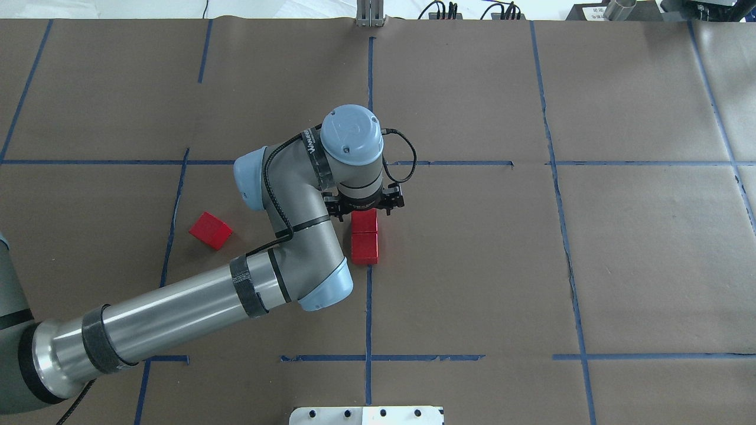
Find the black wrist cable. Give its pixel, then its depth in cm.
(384, 131), 92.8 cm
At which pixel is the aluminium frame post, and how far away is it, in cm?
(368, 13), 99.2 cm
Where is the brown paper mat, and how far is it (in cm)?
(572, 241), 83.5 cm
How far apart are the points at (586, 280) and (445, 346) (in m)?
0.312
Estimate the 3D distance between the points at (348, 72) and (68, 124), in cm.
64.2
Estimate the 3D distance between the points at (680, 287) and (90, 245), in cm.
116.6
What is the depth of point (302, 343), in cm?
76.5
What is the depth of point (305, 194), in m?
0.523
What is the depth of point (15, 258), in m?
0.814
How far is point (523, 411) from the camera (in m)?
0.729
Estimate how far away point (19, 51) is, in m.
0.986
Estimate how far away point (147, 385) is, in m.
0.736
